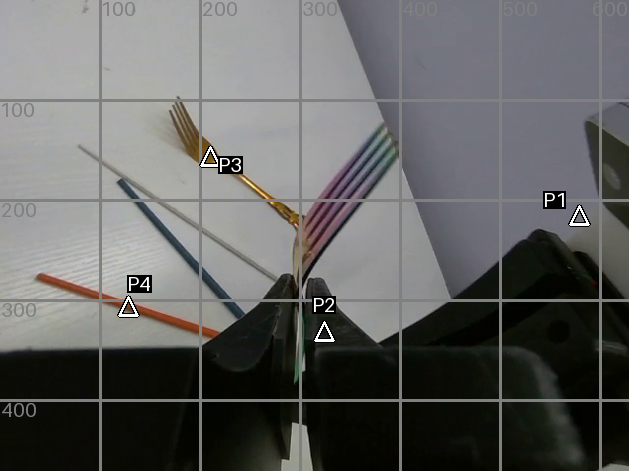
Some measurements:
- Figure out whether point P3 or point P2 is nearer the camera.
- That would be point P2.
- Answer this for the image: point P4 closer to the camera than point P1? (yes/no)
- Yes.
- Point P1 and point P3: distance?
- Straight line: 54.8 cm.
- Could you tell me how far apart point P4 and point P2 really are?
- Roughly 22.6 cm in a straight line.
